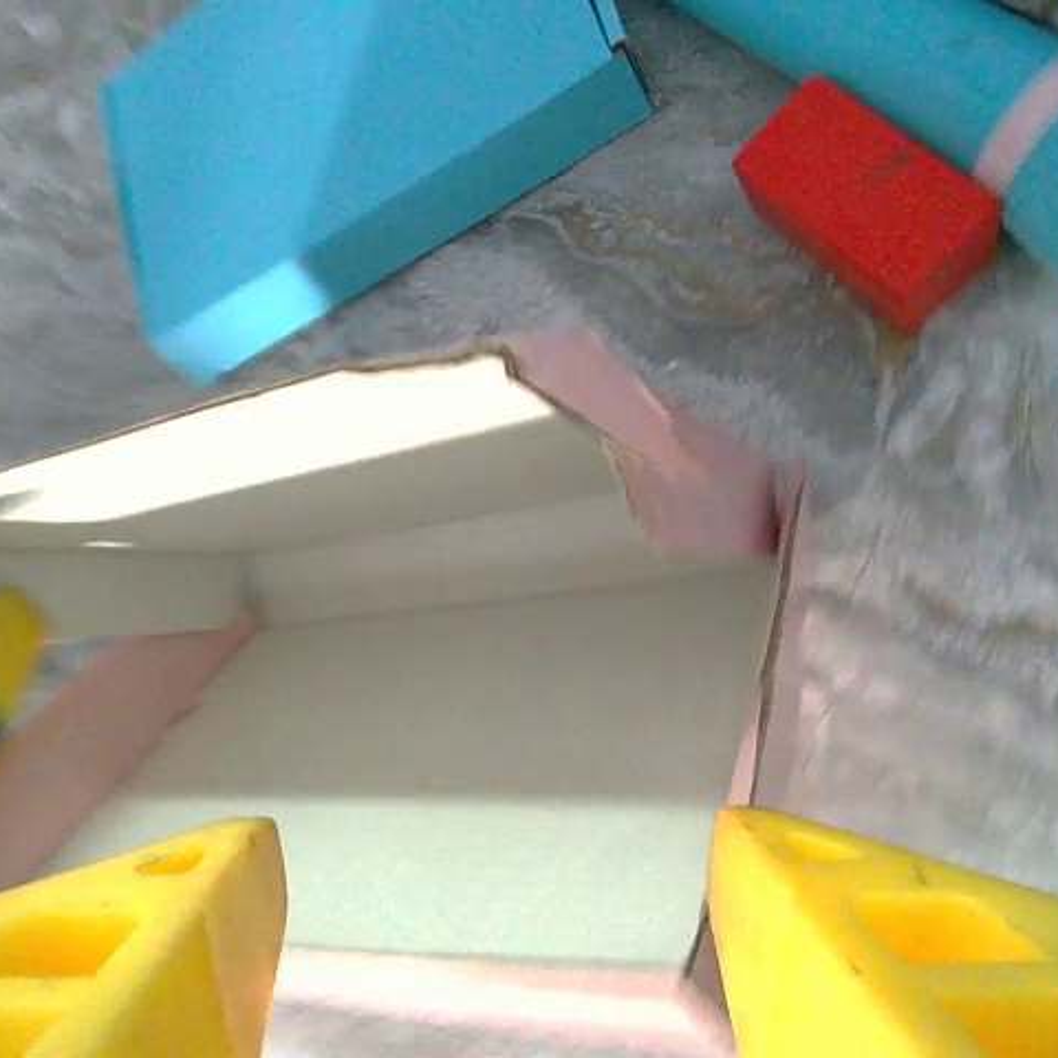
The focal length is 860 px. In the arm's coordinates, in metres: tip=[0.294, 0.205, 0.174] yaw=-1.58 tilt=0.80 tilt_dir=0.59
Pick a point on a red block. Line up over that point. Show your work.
Red block: pixel (884, 210)
Where the gripper would land: (792, 761)
Error right in the picture ≈ 0.039 m
Error up in the picture ≈ 0.130 m
Picture right, in the arm's axes = (cos(yaw), sin(yaw)) = (cos(-1.58), sin(-1.58)) = (-0.009, -1.000)
Picture up, in the arm's axes = (-sin(yaw), cos(yaw)) = (1.000, -0.009)
Move = error right × picture right + error up × picture up = 0.039 × (-0.009, -1.000) + 0.130 × (1.000, -0.009) = (0.130, -0.040) m
New position = tip + move = (0.294, 0.205) + (0.130, -0.040) = (0.424, 0.165) m
Distance to move = √(0.130² + (-0.040)²) = 0.136 m
Lined up already (within 0.02 m)? 0.136 ≥ 0.02, so no
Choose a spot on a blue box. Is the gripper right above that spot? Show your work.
Blue box: pixel (305, 144)
Where the gripper would land: (792, 761)
Error right in the picture ≈ -0.137 m
Error up in the picture ≈ 0.206 m
Picture right, in the arm's axes = (cos(yaw), sin(yaw)) = (cos(-1.58), sin(-1.58)) = (-0.009, -1.000)
Picture up, in the arm's axes = (-sin(yaw), cos(yaw)) = (1.000, -0.009)
Move = error right × picture right + error up × picture up = -0.137 × (-0.009, -1.000) + 0.206 × (1.000, -0.009) = (0.207, 0.135) m
New position = tip + move = (0.294, 0.205) + (0.207, 0.135) = (0.501, 0.340) m
Distance to move = √(0.207² + 0.135²) = 0.247 m
Lined up (within 0.02 m)? 0.247 ≥ 0.02, so no
